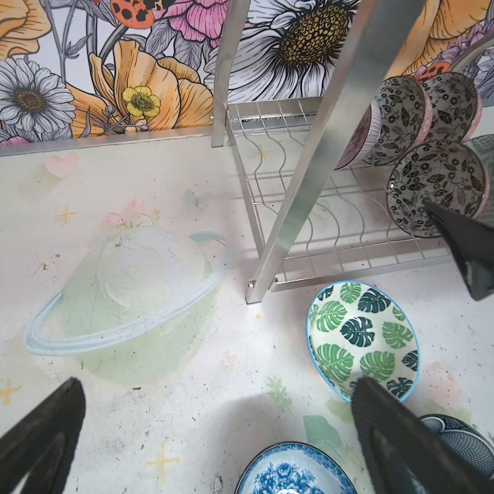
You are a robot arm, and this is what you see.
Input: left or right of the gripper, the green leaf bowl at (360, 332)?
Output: Right
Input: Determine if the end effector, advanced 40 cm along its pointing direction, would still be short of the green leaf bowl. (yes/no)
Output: No
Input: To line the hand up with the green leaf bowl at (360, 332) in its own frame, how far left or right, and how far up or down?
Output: Right 17.9 cm and down 16.6 cm
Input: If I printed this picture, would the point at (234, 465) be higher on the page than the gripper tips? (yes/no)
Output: No
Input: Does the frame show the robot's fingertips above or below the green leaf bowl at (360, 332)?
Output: Below
